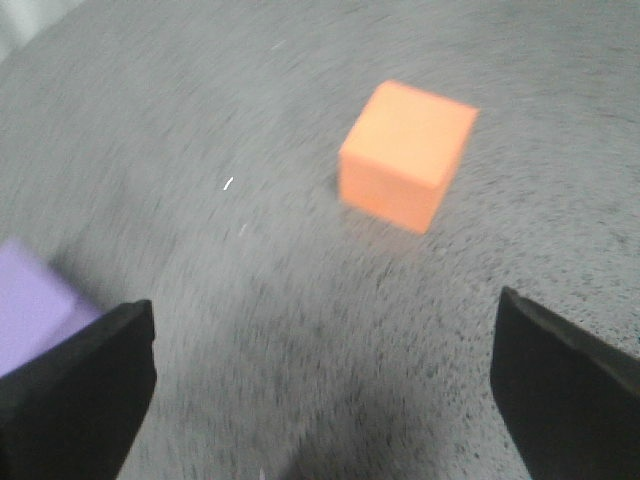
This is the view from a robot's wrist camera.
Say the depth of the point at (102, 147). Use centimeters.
Somewhere near 38.4 cm.
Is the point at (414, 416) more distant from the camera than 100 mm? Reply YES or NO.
YES
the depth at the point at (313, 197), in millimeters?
Looks like 346 mm.
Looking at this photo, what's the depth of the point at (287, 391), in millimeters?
About 284 mm from the camera.
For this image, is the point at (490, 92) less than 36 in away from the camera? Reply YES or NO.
YES
